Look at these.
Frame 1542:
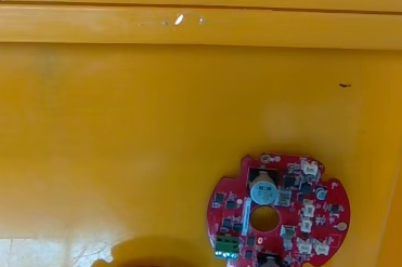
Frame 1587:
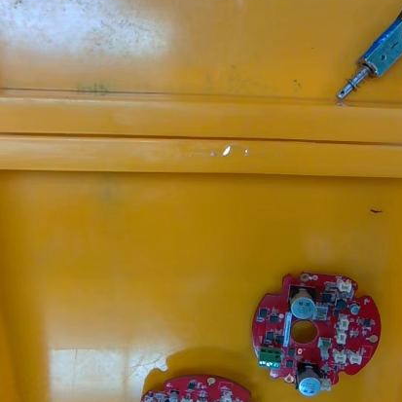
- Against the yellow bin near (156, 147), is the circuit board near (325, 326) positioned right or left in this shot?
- right
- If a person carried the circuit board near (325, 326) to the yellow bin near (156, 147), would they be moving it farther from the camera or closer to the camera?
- closer
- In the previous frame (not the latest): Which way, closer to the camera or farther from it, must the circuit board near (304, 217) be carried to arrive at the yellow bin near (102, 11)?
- closer
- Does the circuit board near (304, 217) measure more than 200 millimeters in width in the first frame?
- no
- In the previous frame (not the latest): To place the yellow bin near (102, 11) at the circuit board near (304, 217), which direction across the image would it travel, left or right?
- right
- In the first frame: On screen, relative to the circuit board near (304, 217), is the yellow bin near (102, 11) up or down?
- up
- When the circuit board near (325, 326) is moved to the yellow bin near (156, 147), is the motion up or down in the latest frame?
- up
